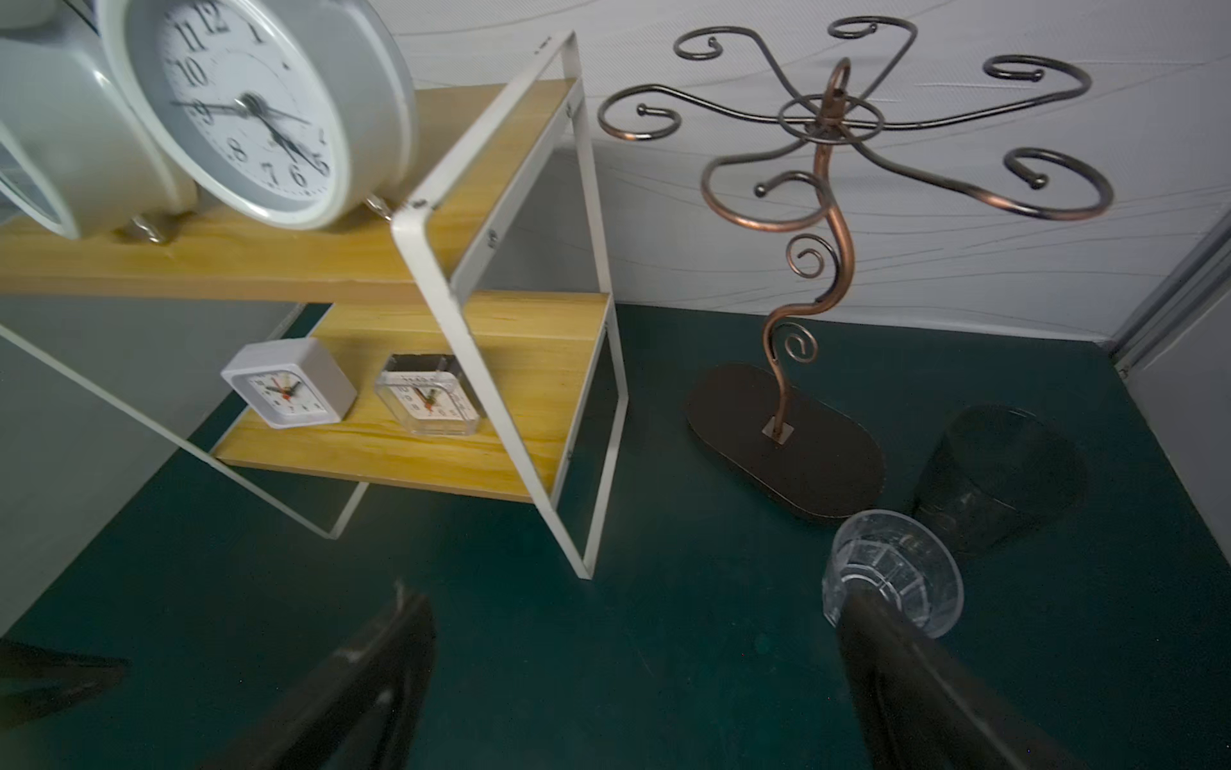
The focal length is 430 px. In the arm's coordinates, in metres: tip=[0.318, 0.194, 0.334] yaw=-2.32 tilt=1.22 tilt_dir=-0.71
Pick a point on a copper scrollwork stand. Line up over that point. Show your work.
Copper scrollwork stand: at (825, 199)
Where the gripper would land: (675, 756)
Offset right in the image ≈ 0.113 m
Offset up in the image ≈ 0.229 m
Image right, in the arm's axes = (cos(yaw), sin(yaw)) = (cos(-2.32), sin(-2.32)) = (-0.681, -0.732)
Image up, in the arm's axes = (-sin(yaw), cos(yaw)) = (0.732, -0.681)
Move = offset right * image right + offset up * image up = 0.113 * (-0.681, -0.732) + 0.229 * (0.732, -0.681) = (0.091, -0.239) m
New position = tip + move = (0.318, 0.194) + (0.091, -0.239) = (0.409, -0.045) m
Length of the move = sqrt(0.091^2 + (-0.239)^2) = 0.256 m
Lined up to begin with (within 0.02 m)? 0.256 >= 0.02, so no
